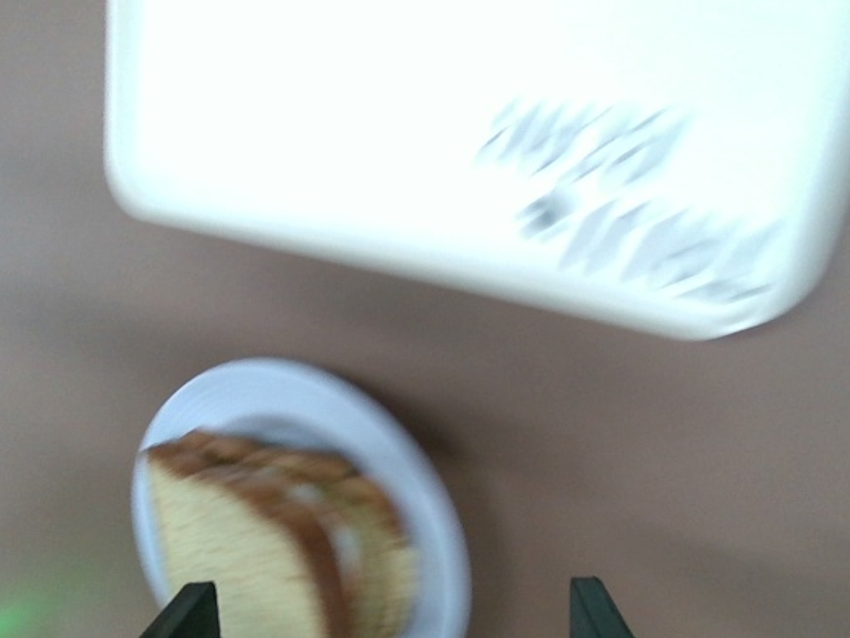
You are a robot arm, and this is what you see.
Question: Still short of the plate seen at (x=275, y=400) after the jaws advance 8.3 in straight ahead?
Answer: no

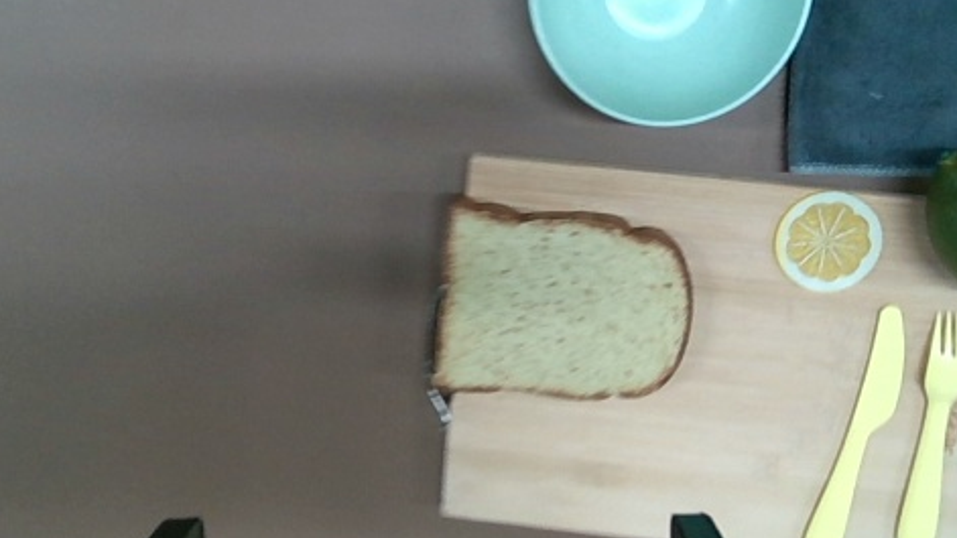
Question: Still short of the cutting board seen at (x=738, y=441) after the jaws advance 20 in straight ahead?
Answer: no

